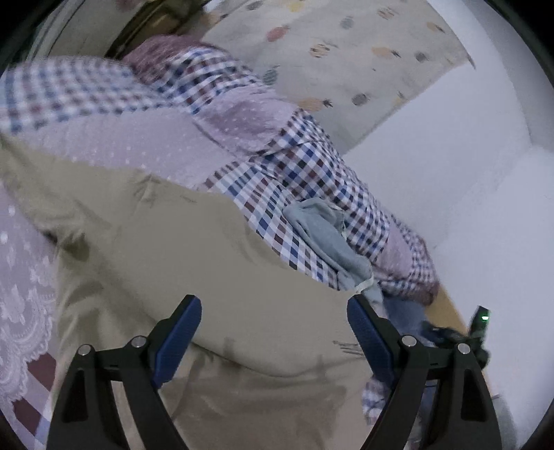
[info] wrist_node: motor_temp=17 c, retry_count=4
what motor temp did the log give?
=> the log gave a motor temp of 17 c.
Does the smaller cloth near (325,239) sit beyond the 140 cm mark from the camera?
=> nope
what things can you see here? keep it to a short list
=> a beige piece of fabric, a grey-blue cloth, a checked and floral cover, and dark gripper fingers.
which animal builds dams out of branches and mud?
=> the beaver
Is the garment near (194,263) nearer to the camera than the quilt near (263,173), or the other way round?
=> the garment
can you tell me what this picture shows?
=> it's a tilted close-up of a beige piece of fabric spread over a patterned cover, with dark gripper fingers reaching in from the bottom.
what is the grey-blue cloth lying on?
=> the checked and floral cover
